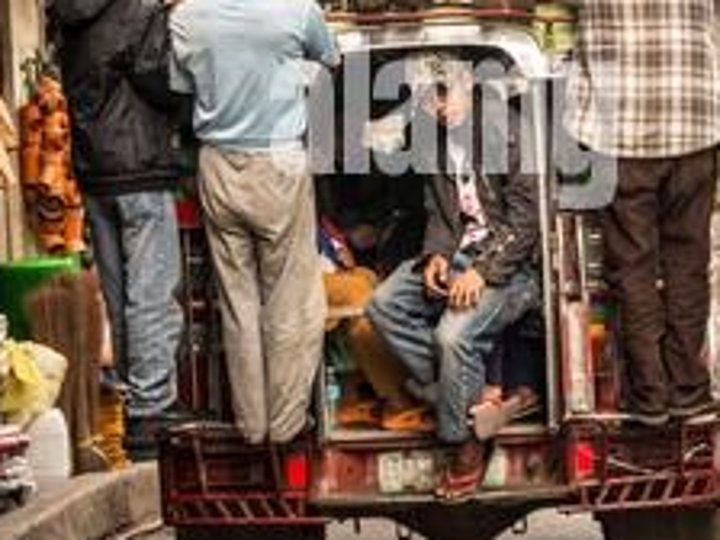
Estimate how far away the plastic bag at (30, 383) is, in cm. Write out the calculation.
Edges: (26, 341), (26, 426)
Physical size ≈ 36.1 cm
Size in pixels = 426 - 341 = 85 px
Focal length ≈ 3940 px
Distance from the camera = focal length × physical size / size in pixels = 3940 × 36.1 / 85 = 1673.3 cm
